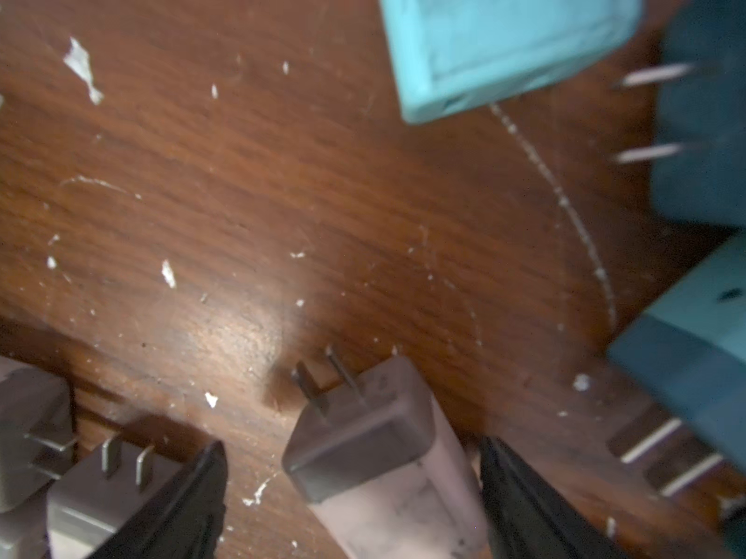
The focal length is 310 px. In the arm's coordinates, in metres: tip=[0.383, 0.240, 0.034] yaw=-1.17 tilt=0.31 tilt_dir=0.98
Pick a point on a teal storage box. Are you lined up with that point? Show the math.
Teal storage box: at (473, 53)
Where the gripper would land: (350, 462)
Offset right in the picture ~ 0.021 m
Offset up in the picture ~ 0.094 m
Picture right, in the arm's axes = (cos(yaw), sin(yaw)) = (cos(-1.17), sin(-1.17)) = (0.390, -0.921)
Picture up, in the arm's axes = (-sin(yaw), cos(yaw)) = (0.921, 0.390)
Move = offset right * picture right + offset up * picture up = 0.021 * (0.390, -0.921) + 0.094 * (0.921, 0.390) = (0.095, 0.017) m
Goal = tip + move = (0.383, 0.240) + (0.095, 0.017) = (0.478, 0.257) m
Distance to move = sqrt(0.095**2 + 0.017**2) = 0.097 m
Lined up (within 0.02 m)? 0.097 >= 0.02, so no
